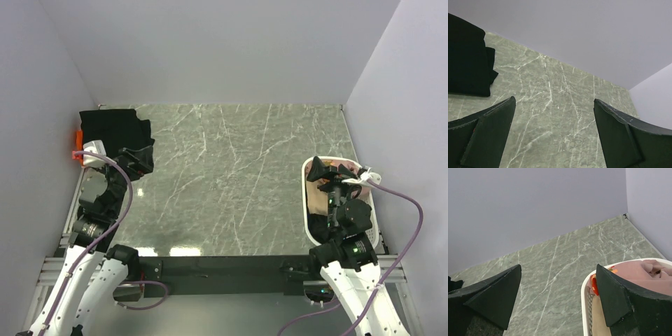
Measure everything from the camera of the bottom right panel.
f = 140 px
How far from the tips of my gripper is the dusty-pink t-shirt at pixel (638,273)? In cm, please. Number only.
=> 17.8
